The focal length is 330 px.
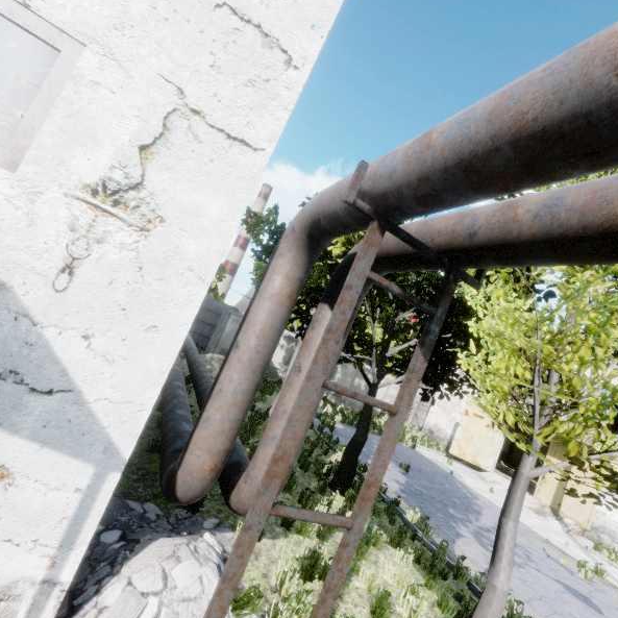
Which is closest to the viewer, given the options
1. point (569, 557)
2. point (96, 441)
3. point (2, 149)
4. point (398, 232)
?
point (398, 232)

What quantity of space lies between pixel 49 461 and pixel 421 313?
8715mm

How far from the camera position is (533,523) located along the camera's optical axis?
1526cm

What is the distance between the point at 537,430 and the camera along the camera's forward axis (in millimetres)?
5295

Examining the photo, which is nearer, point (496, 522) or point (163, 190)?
point (163, 190)

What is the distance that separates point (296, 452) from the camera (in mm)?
4661

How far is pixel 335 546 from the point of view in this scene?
22.2 feet

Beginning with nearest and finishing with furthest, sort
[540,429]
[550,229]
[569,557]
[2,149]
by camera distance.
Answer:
[550,229], [540,429], [569,557], [2,149]

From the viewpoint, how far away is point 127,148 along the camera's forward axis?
319 cm

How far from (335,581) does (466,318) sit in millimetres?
5136

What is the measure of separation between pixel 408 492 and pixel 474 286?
36.8 feet

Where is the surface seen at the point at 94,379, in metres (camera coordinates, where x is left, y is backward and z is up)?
(2.06, -3.24, -0.68)

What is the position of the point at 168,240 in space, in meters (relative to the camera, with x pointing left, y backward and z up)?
(1.42, -3.39, 0.70)

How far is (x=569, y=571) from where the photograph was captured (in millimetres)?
11072

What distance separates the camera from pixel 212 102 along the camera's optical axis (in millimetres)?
3446

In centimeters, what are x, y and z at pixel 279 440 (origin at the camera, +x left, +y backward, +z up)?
(24, -275, -108)

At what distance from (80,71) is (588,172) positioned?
3966mm

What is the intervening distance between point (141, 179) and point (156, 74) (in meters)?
1.03

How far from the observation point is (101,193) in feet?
10.3

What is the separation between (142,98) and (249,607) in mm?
5955

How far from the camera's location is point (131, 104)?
317cm

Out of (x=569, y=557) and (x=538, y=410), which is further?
(x=569, y=557)
